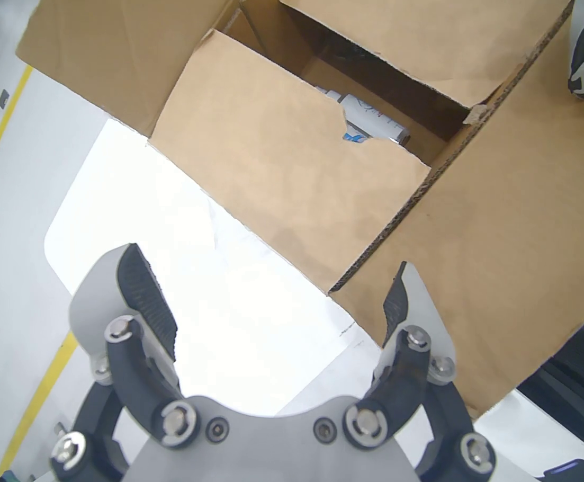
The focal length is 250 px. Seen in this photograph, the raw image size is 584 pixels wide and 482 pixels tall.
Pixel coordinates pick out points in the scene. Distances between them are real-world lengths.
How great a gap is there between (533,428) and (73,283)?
964mm

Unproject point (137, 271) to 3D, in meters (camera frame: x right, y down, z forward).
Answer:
(-0.063, 0.013, 0.098)

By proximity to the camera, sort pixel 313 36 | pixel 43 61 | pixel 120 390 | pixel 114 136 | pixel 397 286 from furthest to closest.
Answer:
pixel 114 136
pixel 313 36
pixel 43 61
pixel 397 286
pixel 120 390

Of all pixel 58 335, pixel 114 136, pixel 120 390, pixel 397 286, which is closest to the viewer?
pixel 120 390

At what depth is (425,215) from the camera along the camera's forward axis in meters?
0.181

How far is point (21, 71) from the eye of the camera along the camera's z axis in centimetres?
140.6

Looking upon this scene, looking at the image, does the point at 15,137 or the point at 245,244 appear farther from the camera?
the point at 15,137

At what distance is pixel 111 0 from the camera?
0.602 ft

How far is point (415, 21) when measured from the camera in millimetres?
215

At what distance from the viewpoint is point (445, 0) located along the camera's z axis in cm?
20.2

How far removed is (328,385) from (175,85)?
404mm

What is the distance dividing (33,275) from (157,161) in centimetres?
167.7

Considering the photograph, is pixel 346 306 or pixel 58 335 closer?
pixel 346 306

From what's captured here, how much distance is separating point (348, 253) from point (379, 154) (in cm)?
7.5

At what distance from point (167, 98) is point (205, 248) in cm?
19.3

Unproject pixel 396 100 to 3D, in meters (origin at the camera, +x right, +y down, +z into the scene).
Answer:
(0.136, -0.183, 0.338)

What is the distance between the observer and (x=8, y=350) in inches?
54.31

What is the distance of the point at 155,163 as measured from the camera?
1.228 ft

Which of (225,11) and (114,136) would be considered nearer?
(225,11)

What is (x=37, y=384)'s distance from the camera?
4.286 feet

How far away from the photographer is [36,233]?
1.327 meters

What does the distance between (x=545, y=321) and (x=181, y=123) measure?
1.045 feet

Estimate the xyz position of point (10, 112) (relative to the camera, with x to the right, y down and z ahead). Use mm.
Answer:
(-1840, -852, 1420)
